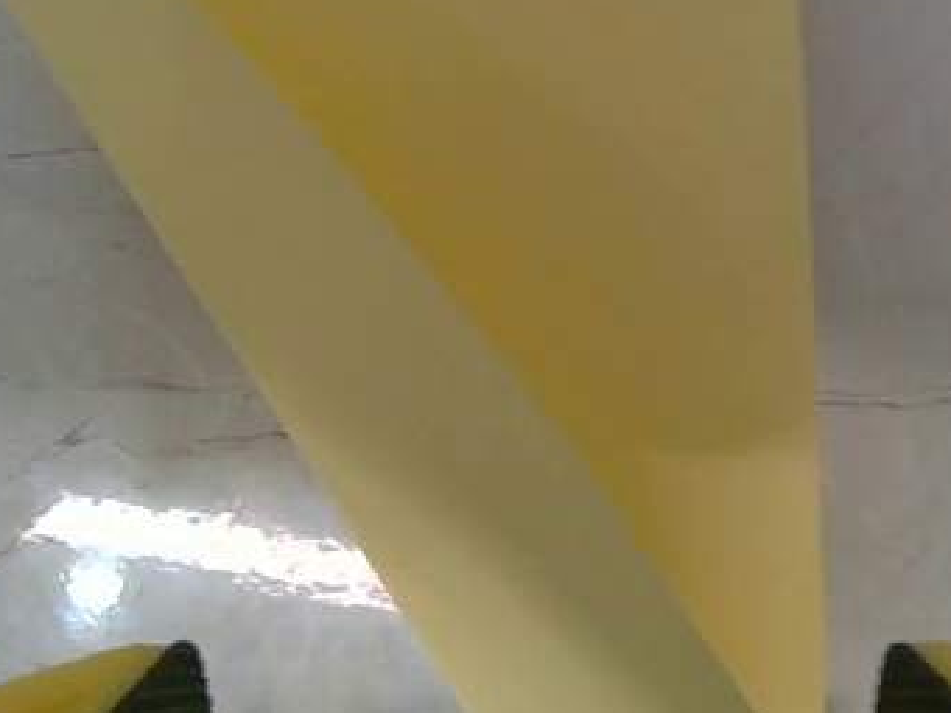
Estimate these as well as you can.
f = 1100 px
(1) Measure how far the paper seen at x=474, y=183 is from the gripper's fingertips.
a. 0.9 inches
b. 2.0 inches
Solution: b
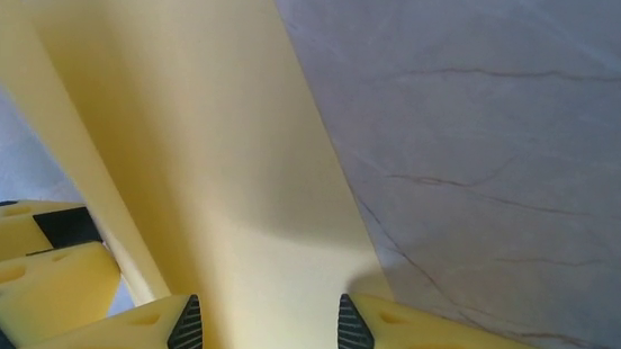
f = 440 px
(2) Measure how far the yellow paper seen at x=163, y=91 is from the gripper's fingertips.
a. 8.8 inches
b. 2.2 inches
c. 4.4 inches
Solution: b
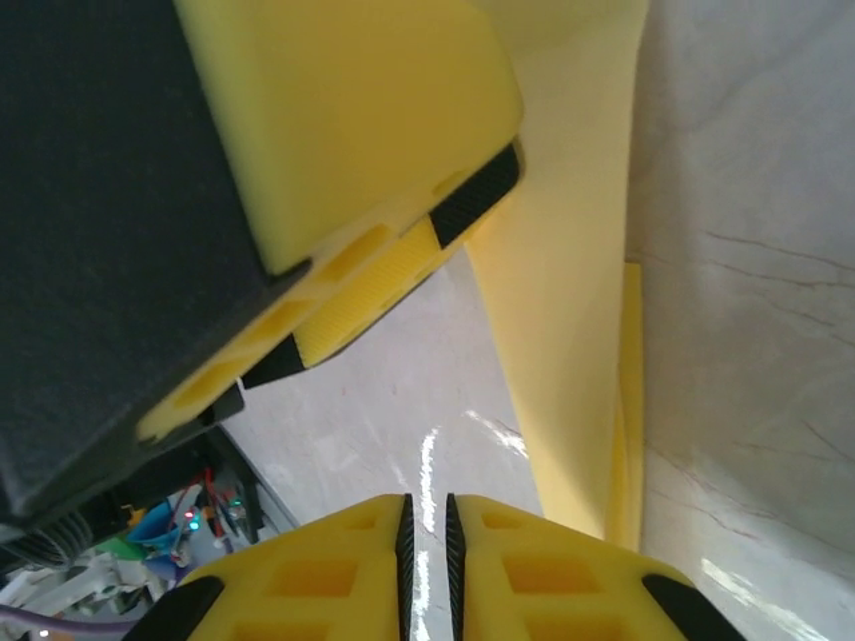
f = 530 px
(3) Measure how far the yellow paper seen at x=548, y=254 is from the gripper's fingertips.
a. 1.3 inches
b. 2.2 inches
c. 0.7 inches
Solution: b
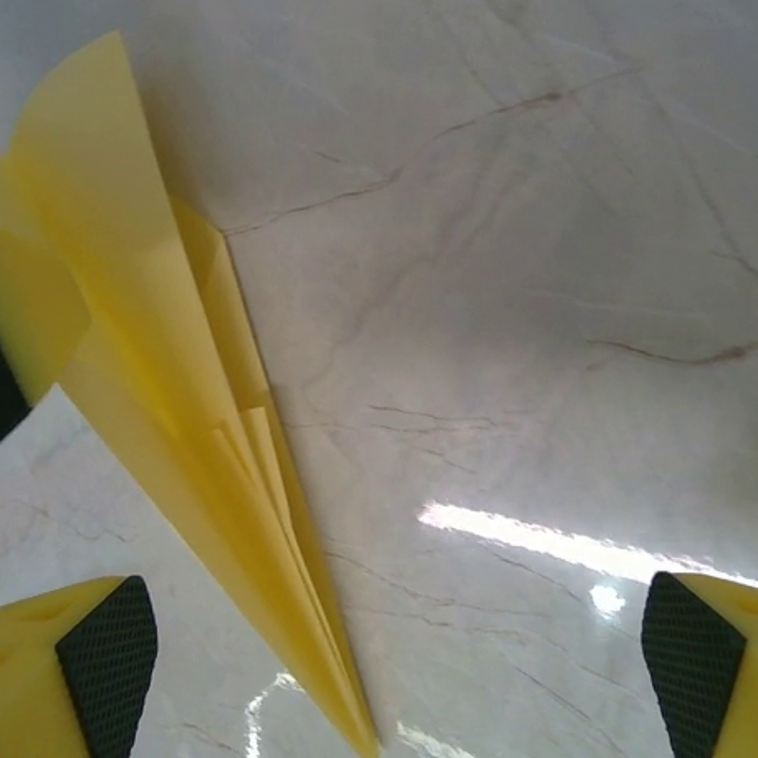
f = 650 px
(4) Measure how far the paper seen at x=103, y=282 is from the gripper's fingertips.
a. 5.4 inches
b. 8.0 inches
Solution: a
